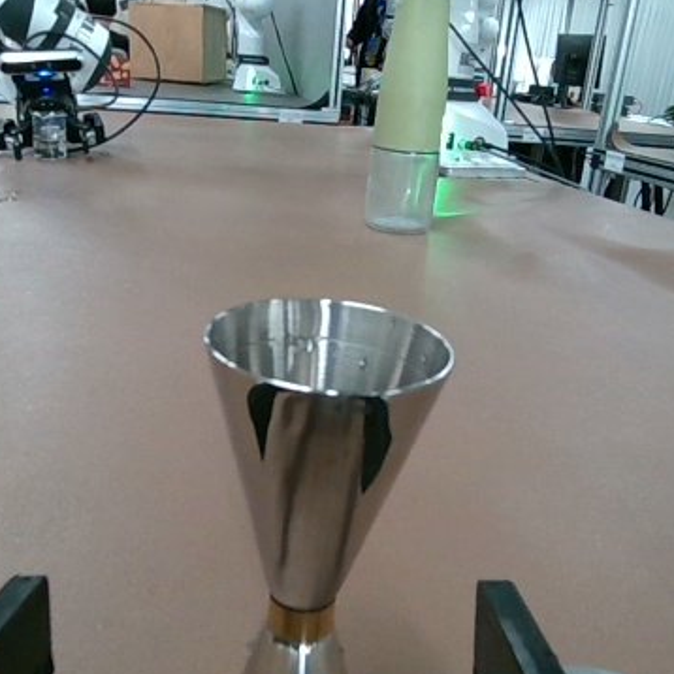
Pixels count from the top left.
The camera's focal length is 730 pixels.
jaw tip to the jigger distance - 6.7 centimetres.
